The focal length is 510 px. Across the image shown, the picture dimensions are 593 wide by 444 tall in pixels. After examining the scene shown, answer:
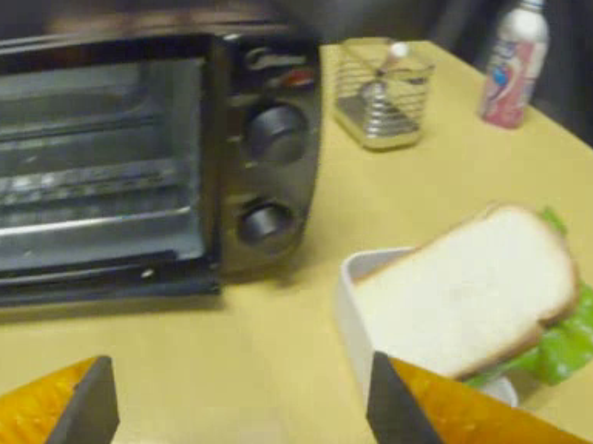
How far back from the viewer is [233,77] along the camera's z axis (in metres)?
0.217

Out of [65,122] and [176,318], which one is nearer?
[176,318]

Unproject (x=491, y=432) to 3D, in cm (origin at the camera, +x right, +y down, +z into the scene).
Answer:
(4.5, 5.6, 10.0)

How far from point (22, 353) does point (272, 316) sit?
160mm

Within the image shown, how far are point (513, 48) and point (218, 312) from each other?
43.8cm

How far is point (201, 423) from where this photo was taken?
0.833ft

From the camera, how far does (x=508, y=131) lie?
0.548 meters

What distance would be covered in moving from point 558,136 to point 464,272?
419 mm

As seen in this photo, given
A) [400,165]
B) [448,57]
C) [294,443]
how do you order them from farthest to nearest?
1. [448,57]
2. [400,165]
3. [294,443]

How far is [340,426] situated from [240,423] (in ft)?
0.179

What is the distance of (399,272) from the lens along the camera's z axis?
26.3 centimetres

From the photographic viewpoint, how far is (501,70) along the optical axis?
51.7 cm

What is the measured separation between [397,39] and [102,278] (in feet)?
2.309

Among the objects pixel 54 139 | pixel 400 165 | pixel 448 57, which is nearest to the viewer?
pixel 54 139

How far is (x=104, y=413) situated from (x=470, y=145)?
1.569ft

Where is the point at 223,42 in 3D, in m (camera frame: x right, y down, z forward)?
(-0.031, -0.089, 0.205)

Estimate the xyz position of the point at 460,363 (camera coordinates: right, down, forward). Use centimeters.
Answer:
(7.7, 7.7, 22.2)

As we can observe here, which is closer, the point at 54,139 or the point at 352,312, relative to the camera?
the point at 352,312

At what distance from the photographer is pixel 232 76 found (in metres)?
0.217

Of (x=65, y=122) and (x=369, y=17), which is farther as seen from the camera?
(x=369, y=17)

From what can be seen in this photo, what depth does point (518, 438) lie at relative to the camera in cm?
9.6

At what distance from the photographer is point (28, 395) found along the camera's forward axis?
112mm

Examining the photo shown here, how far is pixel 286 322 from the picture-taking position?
0.316m
